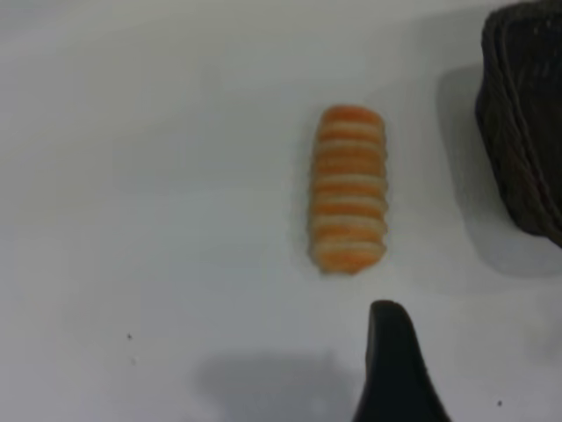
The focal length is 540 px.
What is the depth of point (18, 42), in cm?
53.0
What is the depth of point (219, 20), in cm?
53.7
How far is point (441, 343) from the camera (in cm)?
44.4
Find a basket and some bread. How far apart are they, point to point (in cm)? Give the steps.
Basket: at (527, 132), depth ≈ 40.9 cm
Bread: at (349, 189), depth ≈ 44.2 cm
Difference in the image plane ≈ 13.6 cm
Depth difference = 44.2 - 40.9 = 3.3 cm
Distance = √(difference in the image plane² + depth difference²) = √(13.6² + 3.3²) = 14.0 cm
